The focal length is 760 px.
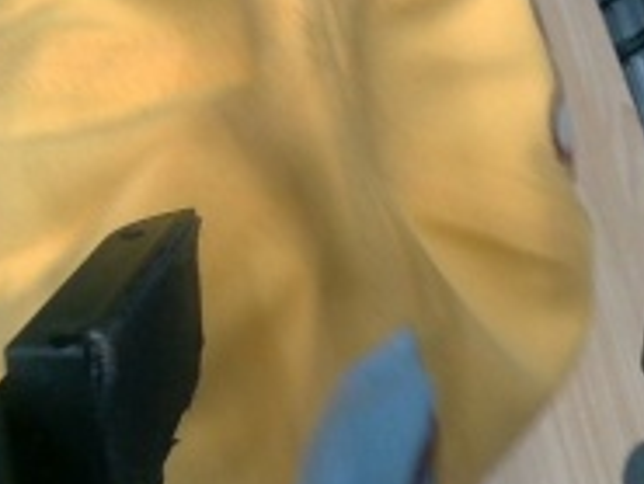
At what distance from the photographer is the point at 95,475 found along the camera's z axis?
0.237 ft

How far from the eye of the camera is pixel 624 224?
482mm

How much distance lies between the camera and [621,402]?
453mm

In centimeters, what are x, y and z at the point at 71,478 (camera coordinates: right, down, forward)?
(-2.4, 2.2, 7.2)

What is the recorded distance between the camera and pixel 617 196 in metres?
0.486

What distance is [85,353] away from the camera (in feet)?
0.227

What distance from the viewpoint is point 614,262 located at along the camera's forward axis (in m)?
0.474

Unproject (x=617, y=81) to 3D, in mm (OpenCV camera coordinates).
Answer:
(202, -109, 507)

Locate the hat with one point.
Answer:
(276,130)

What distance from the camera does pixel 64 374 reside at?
0.069 m

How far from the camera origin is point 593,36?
0.510 meters
